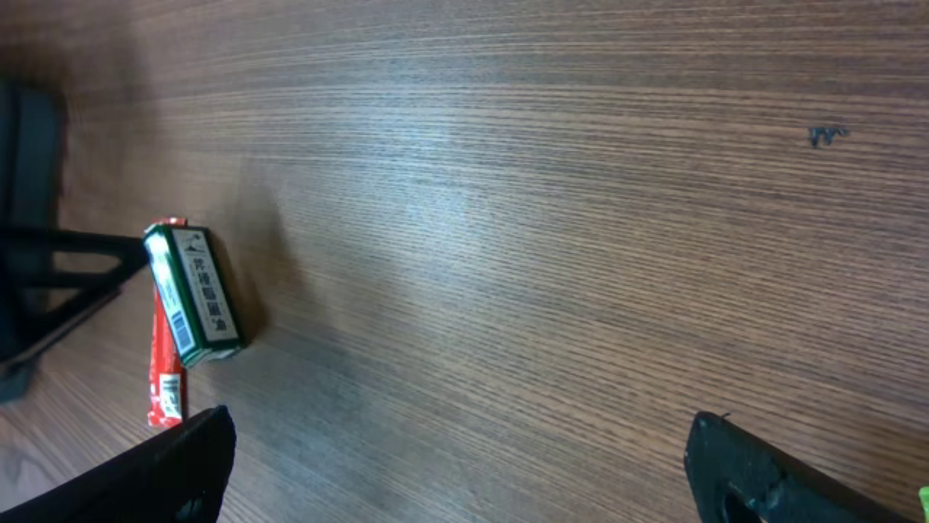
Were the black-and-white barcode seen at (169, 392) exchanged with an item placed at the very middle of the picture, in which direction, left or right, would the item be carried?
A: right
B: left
B

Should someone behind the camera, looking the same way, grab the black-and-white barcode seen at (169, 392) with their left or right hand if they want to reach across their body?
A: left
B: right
B

